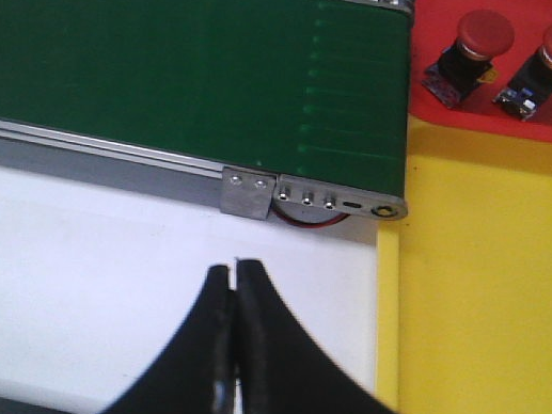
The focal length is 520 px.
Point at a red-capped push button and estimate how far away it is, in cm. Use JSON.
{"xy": [484, 31], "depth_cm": 36.3}
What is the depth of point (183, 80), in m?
0.345
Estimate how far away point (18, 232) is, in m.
0.363
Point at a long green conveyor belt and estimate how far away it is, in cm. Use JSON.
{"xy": [59, 47], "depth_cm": 35.1}
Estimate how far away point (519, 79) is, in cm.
40.1
